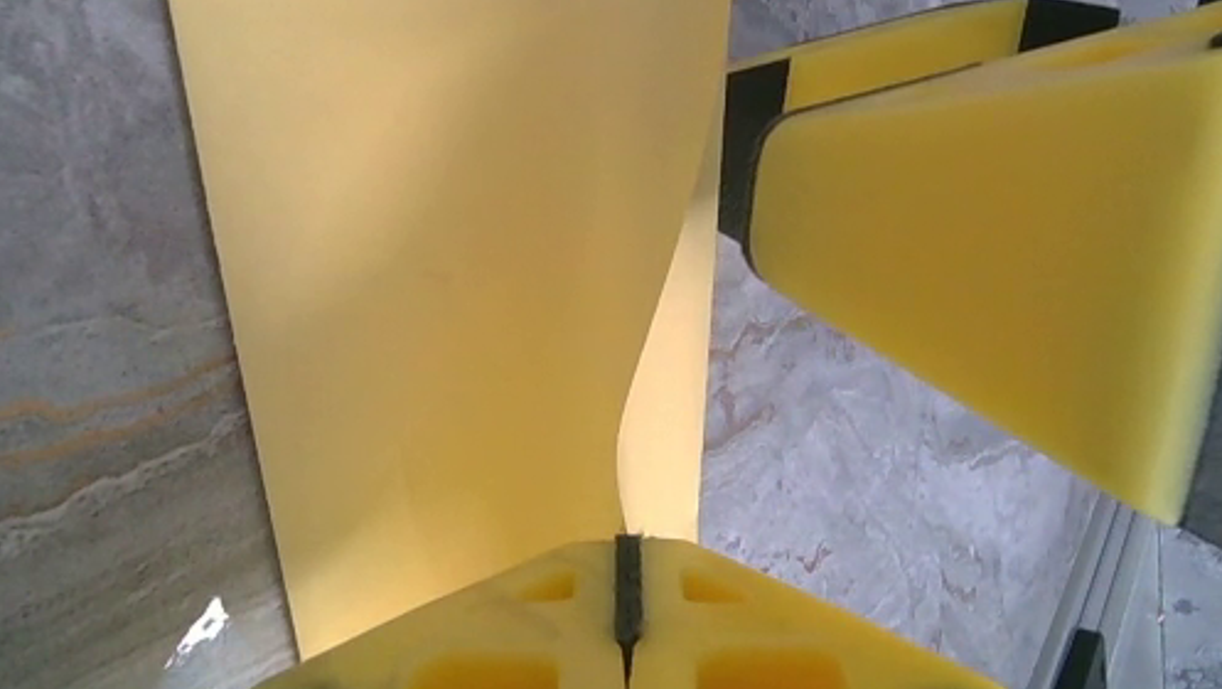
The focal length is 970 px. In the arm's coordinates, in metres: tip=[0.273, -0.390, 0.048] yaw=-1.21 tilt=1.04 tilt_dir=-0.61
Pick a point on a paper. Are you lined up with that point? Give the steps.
Paper: at (456, 124)
Going straight down, the gripper lands at: (401, 547)
Error right in the image ~ 0.006 m
Error up in the image ~ 0.050 m
Image right, in the arm's axes = (cos(yaw), sin(yaw)) = (cos(-1.21), sin(-1.21)) = (0.353, -0.936)
Image up, in the arm's axes = (-sin(yaw), cos(yaw)) = (0.936, 0.353)
Move = error right * image right + error up * image up = 0.006 * (0.353, -0.936) + 0.050 * (0.936, 0.353) = (0.049, 0.012) m
Target = tip + move = (0.273, -0.390) + (0.049, 0.012) = (0.322, -0.378) m
Length of the move = sqrt(0.049**2 + 0.012**2) = 0.050 m
Lined up (within 0.02 m)? 0.050 >= 0.02, so no
